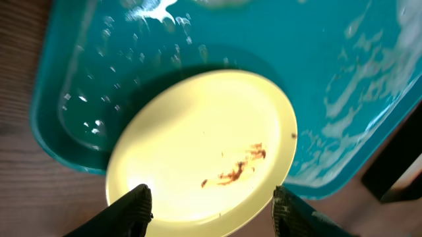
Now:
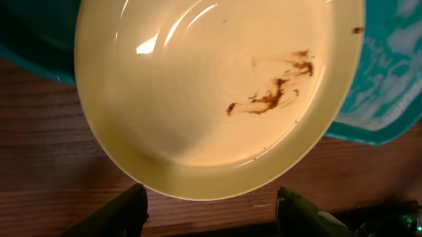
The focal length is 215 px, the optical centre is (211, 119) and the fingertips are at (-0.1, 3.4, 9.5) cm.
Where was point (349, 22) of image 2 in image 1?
[289, 128]
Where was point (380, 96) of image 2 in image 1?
[320, 164]
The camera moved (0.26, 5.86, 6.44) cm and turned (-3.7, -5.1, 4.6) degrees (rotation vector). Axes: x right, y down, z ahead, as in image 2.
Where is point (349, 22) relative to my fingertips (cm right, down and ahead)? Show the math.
In image 1: (289, 128)
Lens distortion: small
With the camera's turn undone = (289, 128) rotated by (3.7, 5.1, -4.6) degrees = (311, 107)
Parallax in y = 107 - 22 = 85 px
Pixels from centre = 107 - 119 = -12 px
Depth = (focal length * move down - pixels from centre * move ahead) / parallax = (215 * 5.86 - (-12) * 6.44) / 85 = (1259.9 - (-77.28)) / 85 = 1337.18 / 85 = 15.7 cm
Right of the camera ≈ 10.2 cm
Down from the camera ≈ -7.2 cm
Offset = (right, down, depth) - fingertips = (10.2, -7.2, 15.7) - (-0.1, 3.4, 9.5) = (10.3, -10.6, 6.2) cm
Between the fingers? no
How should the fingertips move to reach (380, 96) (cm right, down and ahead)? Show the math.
In image 1: (320, 164)
Lens distortion: small
With the camera's turn undone = (320, 164) rotated by (3.7, 5.1, -4.6) degrees = (347, 142)
Parallax in y = 142 - 96 = 46 px
Pixels from centre = 142 - 119 = 23 px
Depth = (focal length * move down - pixels from centre * move ahead) / parallax = (215 * 5.86 - 23 * 6.44) / 46 = (1259.9 - 148.12) / 46 = 1111.78 / 46 = 24.2 cm
Right of the camera ≈ 19.3 cm
Down from the camera ≈ -2.6 cm
Offset = (right, down, depth) - fingertips = (19.3, -2.6, 24.2) - (-0.1, 3.4, 9.5) = (19.4, -6.0, 14.7) cm
Between the fingers? no
